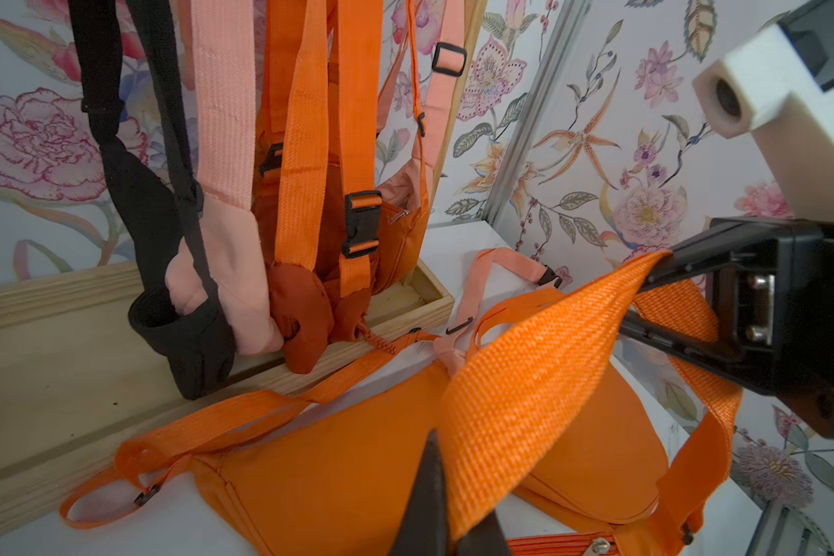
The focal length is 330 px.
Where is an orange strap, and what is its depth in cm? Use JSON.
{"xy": [302, 186], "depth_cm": 28.8}
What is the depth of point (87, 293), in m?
0.410
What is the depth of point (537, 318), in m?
0.089
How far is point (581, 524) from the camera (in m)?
0.407
